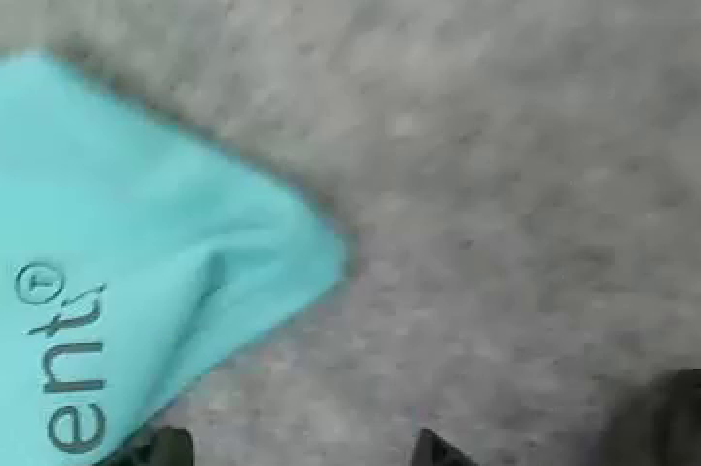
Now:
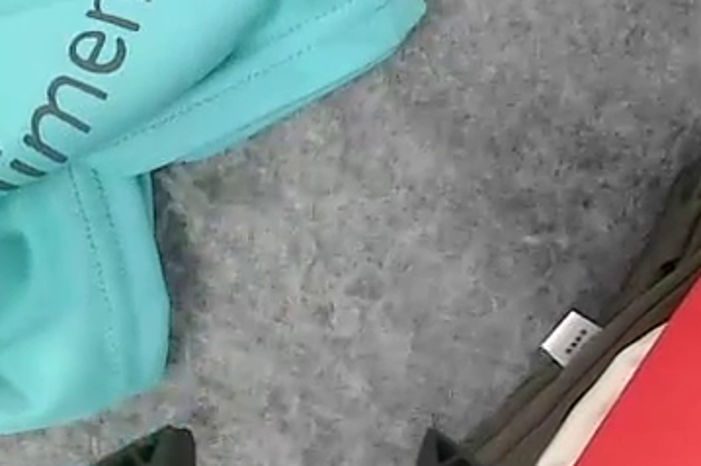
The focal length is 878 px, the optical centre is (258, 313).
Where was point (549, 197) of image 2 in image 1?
[473, 456]
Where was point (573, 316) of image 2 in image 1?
out of view
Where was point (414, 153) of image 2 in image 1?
[330, 415]
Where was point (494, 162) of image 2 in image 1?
[414, 422]
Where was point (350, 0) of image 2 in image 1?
[254, 272]
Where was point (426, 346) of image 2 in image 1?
out of view
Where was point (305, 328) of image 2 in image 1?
out of view
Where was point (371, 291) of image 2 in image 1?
out of view
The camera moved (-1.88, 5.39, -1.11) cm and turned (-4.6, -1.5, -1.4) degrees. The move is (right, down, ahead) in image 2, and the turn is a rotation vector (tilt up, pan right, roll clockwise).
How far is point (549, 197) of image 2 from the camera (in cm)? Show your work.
Match in image 1: (473, 456)
Lens distortion: small
Without the rotation = (473, 456) rotated by (4.6, 1.5, 1.4) degrees = (493, 391)
Shift in y = 391 - 197 = 194 px
Pixels from centre = 391 - 313 = 78 px
Depth = (focal length · move down - pixels from centre · move ahead) / shift = (878 · 5.39 - 78 · (-1.11)) / 194 = (4732.42 - (-86.58)) / 194 = 4819 / 194 = 24.8 cm
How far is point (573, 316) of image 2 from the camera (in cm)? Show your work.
Match in image 1: out of view, so can't triangulate
Estimated depth ≈ 25.3 cm
